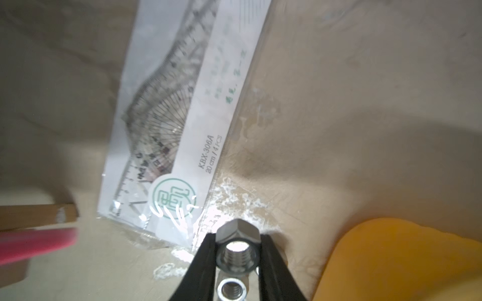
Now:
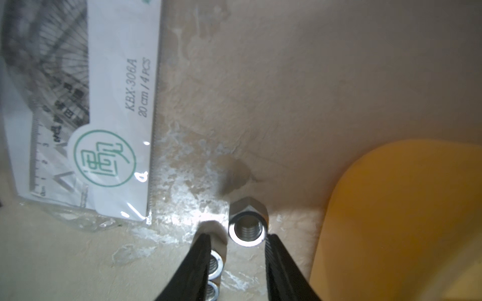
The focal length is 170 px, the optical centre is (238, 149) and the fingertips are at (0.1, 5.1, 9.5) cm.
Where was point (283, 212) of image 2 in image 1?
[297, 258]
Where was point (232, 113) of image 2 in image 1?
[271, 179]
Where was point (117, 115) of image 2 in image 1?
[191, 170]
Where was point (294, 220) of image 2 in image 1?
[305, 265]
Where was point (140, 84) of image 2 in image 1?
[212, 152]
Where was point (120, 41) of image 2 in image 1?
[205, 123]
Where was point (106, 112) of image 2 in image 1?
[185, 168]
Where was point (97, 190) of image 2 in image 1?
[161, 219]
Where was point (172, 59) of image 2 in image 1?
[235, 136]
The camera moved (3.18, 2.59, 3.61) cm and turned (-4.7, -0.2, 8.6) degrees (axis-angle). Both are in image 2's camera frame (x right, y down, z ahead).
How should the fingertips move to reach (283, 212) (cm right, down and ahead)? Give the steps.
Match in image 1: (297, 258)
Lens distortion: small
Without the rotation = (297, 258) rotated by (4.7, 0.2, -8.6) degrees = (309, 230)
Parallax in x = 309 - 283 = 26 px
Pixels from centre = 309 - 238 = 71 px
Depth = (focal length · move right - pixels from centre · move ahead) / parallax = (170 · 3.18 - 71 · 3.61) / 26 = (540.6 - 256.31) / 26 = 284.29 / 26 = 10.9 cm
Right of the camera ≈ 3.0 cm
Down from the camera ≈ 3.8 cm
Offset = (right, down, depth) - fingertips = (3.0, 3.8, 10.9) - (0.1, 5.1, 9.5) = (2.9, -1.3, 1.4) cm
Between the fingers? no
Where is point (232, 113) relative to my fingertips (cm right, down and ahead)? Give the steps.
Match in image 1: (271, 179)
Lens distortion: small, but non-square pixels can throw off triangulation
Depth ≈ 9.7 cm
Right of the camera ≈ -0.3 cm
Down from the camera ≈ -1.9 cm
Offset = (right, down, depth) - fingertips = (-0.3, -1.9, 9.7) - (0.1, 5.1, 9.5) = (-0.4, -7.0, 0.2) cm
Between the fingers? no
